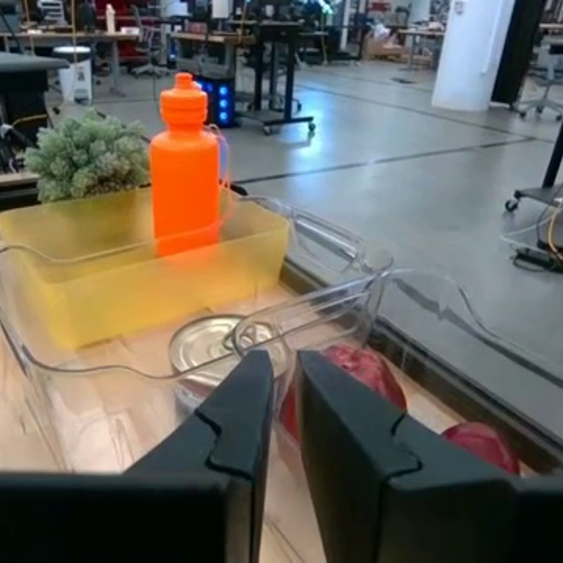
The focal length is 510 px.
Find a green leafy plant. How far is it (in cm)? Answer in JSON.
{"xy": [91, 157], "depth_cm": 56.1}
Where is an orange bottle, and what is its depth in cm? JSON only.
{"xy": [185, 164], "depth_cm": 51.5}
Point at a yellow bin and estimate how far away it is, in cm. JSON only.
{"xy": [127, 274], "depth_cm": 42.4}
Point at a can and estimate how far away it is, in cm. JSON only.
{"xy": [211, 341], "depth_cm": 36.9}
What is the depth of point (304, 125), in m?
5.172
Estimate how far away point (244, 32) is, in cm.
466.3
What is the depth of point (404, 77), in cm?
716.0
